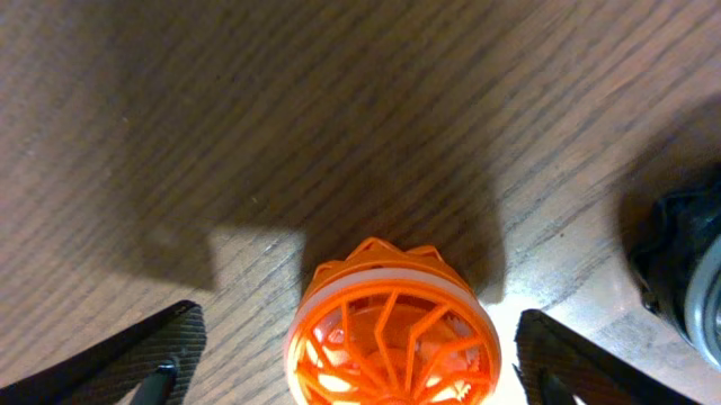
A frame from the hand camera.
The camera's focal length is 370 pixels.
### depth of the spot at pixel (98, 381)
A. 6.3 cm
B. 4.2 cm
A. 6.3 cm

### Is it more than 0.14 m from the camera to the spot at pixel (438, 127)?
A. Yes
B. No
B. No

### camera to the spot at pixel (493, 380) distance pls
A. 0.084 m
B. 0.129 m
A. 0.084 m

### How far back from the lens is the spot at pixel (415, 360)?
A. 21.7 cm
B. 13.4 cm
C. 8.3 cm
C. 8.3 cm

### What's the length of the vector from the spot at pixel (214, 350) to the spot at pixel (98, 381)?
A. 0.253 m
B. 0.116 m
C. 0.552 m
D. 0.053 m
D. 0.053 m

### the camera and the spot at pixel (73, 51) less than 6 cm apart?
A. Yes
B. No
B. No

